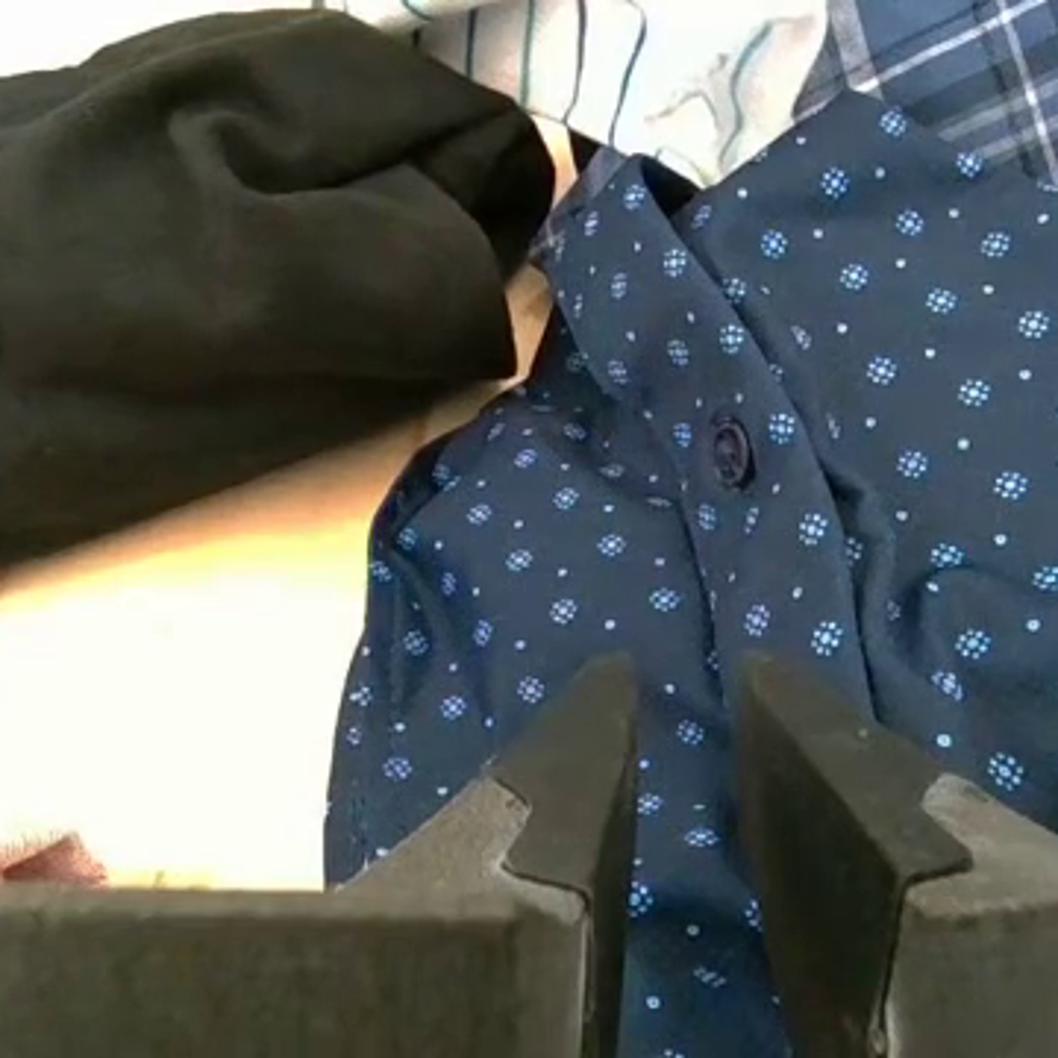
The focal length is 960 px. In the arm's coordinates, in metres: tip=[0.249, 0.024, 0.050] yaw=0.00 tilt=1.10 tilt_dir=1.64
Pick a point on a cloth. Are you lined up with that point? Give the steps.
Cloth: at (33, 298)
Where the gripper would land, going straight down: (689, 850)
Error right in the image ≈ -0.120 m
Error up in the image ≈ 0.099 m
Image right, in the arm's axes = (cos(yaw), sin(yaw)) = (cos(0.00), sin(0.00)) = (1.000, 0.000)
Image up, in the arm's axes = (-sin(yaw), cos(yaw)) = (0.000, 1.000)
Move = error right × image right + error up × image up = -0.120 × (1.000, 0.000) + 0.099 × (0.000, 1.000) = (-0.120, 0.099) m
Target = tip + move = (0.249, 0.024) + (-0.120, 0.099) = (0.129, 0.123) m
Length of the move = √((-0.120)² + 0.099²) = 0.156 m
Lined up (within 0.02 m)? 0.156 ≥ 0.02, so no
